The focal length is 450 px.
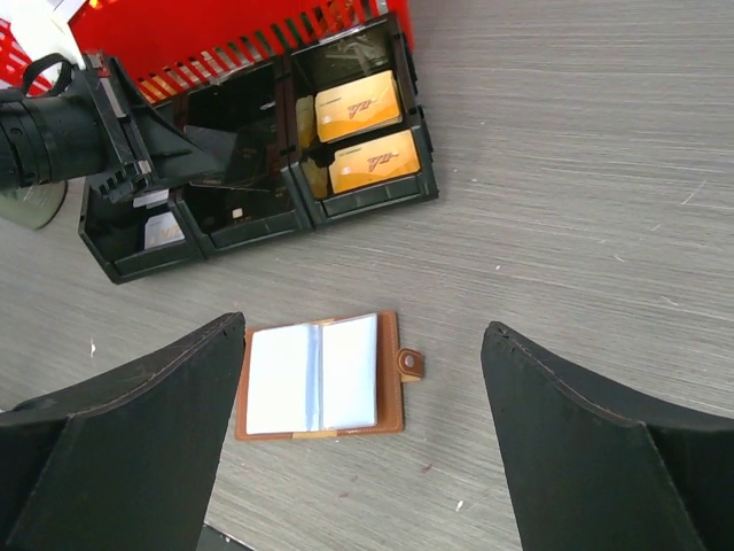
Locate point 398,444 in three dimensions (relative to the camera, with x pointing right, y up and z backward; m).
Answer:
(0.024, -0.139, -0.368)

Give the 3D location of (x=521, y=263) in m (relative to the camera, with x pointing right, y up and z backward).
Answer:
(0.131, 0.010, -0.385)

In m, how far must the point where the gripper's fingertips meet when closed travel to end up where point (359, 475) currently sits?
0.264

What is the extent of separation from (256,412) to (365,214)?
0.207 meters

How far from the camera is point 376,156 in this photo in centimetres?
45.7

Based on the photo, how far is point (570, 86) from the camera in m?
0.424

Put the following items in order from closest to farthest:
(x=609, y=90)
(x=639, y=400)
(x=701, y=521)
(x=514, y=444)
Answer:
(x=701, y=521), (x=639, y=400), (x=514, y=444), (x=609, y=90)

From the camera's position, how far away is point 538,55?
1.465 feet

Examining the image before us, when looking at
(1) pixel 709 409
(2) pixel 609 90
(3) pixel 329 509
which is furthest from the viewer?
(2) pixel 609 90

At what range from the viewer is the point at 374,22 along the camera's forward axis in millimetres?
423

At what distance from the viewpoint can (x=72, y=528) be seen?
69mm

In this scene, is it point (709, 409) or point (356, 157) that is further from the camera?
point (356, 157)

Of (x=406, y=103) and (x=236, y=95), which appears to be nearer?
(x=406, y=103)

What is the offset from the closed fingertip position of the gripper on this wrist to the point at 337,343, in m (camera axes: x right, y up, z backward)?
(-0.025, -0.043, -0.249)

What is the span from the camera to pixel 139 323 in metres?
0.491

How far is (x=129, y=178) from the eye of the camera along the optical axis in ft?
1.047

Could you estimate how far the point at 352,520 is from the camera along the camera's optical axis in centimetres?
36.0

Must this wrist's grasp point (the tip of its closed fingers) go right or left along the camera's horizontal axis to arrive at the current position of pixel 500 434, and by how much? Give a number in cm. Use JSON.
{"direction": "right", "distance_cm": 4.1}

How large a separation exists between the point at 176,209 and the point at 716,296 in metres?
0.460

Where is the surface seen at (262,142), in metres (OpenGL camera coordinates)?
(-0.120, 0.148, -0.502)

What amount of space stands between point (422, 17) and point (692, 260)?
377 millimetres

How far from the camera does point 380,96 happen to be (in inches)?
17.93

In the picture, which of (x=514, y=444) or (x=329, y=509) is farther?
(x=329, y=509)

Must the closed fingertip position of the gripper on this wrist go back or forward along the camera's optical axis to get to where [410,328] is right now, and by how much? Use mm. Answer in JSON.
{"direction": "forward", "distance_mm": 247}

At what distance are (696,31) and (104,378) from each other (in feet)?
1.735

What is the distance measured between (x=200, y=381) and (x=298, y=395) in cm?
29.6

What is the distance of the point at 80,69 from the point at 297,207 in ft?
0.620
